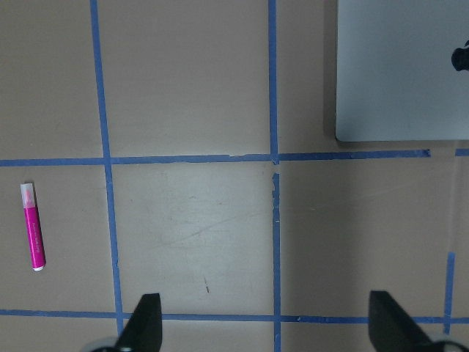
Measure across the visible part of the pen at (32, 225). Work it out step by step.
Physical span ≈ 13.2 cm
Endpoints: (27, 183), (39, 270)
Span in pixels = √((39 − 27)² + (270 − 183)²) = 88 px
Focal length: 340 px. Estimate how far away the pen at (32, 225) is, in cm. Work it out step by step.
Depth = focal length × physical span / span in pixels = 340 × 13.2 / 88 = 51.0 cm
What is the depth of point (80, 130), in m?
0.485
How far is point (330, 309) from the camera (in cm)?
49.4
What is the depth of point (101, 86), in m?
0.473
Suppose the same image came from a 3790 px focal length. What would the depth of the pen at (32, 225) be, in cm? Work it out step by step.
Depth = focal length × physical span / span in pixels = 3790 × 13.2 / 88 = 568.5 cm
